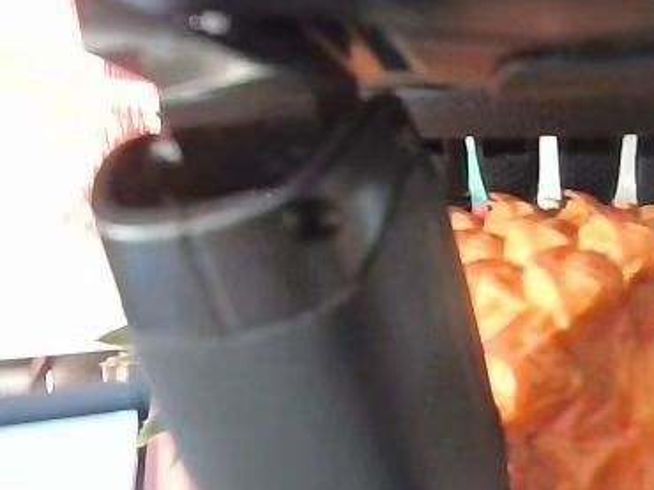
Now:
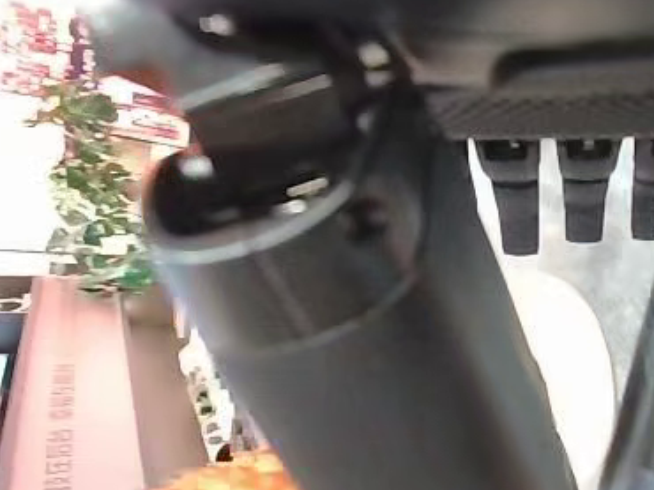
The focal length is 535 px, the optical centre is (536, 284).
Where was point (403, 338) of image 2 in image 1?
on the gripper
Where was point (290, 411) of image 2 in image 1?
on the gripper
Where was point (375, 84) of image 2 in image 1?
on the gripper
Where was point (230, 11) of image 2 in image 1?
on the gripper
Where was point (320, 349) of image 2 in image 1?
on the gripper
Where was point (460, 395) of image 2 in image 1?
on the gripper
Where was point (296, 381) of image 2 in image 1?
on the gripper
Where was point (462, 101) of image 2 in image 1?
on the gripper
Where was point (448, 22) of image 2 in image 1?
on the gripper
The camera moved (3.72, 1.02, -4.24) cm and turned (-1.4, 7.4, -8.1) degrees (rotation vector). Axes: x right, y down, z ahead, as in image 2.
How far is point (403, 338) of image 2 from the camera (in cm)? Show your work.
In image 1: it moves with the camera, so can't triangulate
Depth ≈ 6.5 cm
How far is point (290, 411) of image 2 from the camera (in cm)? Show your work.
In image 1: it moves with the camera, so can't triangulate
Depth ≈ 6.9 cm
